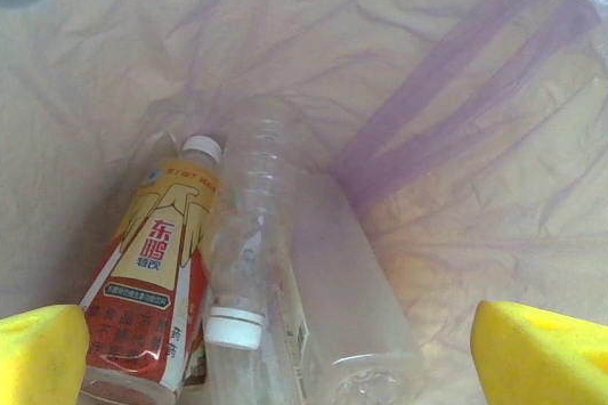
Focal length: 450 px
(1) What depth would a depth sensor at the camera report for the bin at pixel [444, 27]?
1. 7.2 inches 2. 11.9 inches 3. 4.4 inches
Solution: 1.
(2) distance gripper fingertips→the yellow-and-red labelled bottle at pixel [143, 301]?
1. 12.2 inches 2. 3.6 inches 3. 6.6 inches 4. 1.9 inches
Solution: 3.
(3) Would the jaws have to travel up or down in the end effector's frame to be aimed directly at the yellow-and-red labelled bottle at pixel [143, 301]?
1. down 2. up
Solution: 1.
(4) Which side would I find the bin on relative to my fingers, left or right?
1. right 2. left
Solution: 1.
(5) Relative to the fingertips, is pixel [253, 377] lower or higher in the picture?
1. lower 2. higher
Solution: 1.
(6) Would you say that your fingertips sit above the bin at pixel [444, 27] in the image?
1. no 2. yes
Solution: 1.
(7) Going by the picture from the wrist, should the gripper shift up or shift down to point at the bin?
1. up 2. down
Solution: 1.
